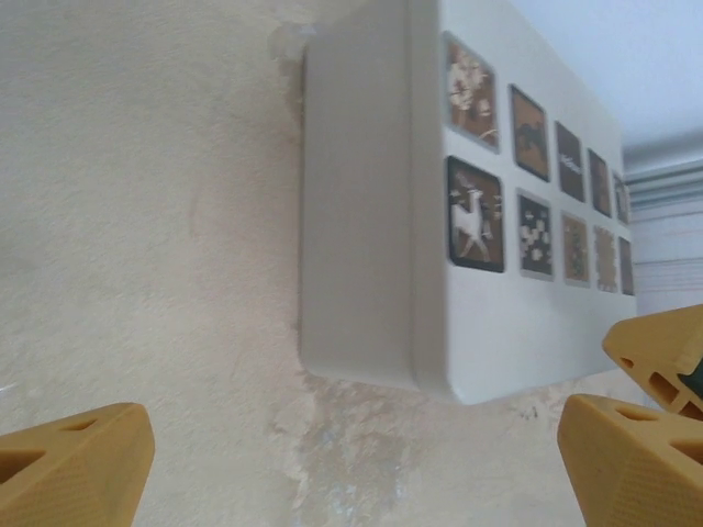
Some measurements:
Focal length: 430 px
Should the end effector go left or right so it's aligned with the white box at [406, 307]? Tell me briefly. Right.
